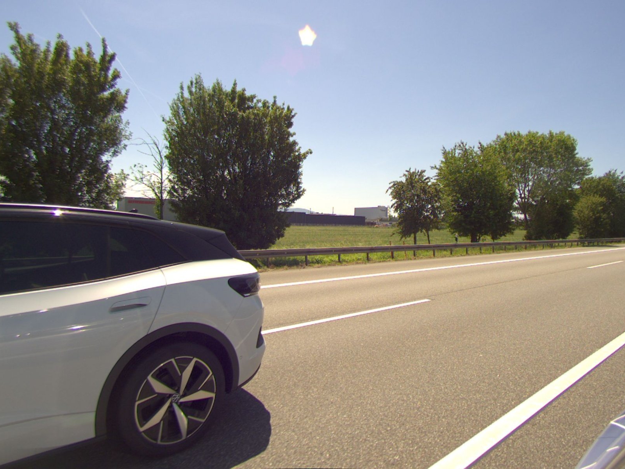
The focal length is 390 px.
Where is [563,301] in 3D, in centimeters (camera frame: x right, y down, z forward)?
(523, 134, 809)

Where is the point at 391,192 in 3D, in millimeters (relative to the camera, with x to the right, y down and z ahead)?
(6980, -3612, 34420)

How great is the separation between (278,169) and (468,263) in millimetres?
10036

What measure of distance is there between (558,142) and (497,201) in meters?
15.6

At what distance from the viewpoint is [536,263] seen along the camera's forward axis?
57.1 feet

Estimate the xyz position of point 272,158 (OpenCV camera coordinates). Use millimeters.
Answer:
(-2151, -3984, 20968)

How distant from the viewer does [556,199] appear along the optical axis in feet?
163

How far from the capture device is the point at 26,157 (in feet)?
44.2

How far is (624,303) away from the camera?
787 centimetres

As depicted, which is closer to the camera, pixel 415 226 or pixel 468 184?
pixel 415 226

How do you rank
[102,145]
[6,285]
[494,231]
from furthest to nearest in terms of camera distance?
[494,231] > [102,145] > [6,285]

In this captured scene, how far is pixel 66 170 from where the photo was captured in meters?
14.4

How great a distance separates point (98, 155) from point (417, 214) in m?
25.5

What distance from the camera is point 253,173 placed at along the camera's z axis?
768 inches

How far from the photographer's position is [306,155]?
21752mm

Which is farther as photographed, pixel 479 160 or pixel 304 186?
pixel 479 160

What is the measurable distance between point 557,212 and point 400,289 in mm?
45994

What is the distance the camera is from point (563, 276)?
12441mm

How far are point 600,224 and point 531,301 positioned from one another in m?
62.9

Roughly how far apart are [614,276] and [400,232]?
2211cm

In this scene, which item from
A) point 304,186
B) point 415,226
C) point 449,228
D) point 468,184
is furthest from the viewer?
point 449,228

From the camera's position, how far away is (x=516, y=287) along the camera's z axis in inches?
390

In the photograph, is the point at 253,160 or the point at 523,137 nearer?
the point at 253,160
